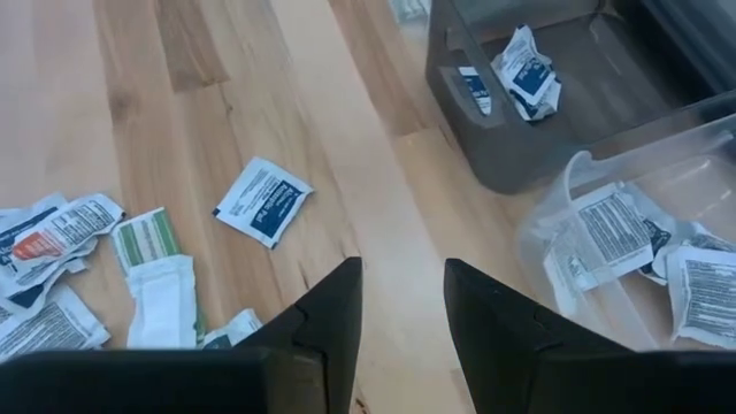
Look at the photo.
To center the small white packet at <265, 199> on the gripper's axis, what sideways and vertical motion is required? Left by 8 cm; down by 2 cm
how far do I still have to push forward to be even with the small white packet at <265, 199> Approx. 13 cm
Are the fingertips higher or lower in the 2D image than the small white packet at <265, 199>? Lower
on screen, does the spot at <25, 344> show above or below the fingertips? Below
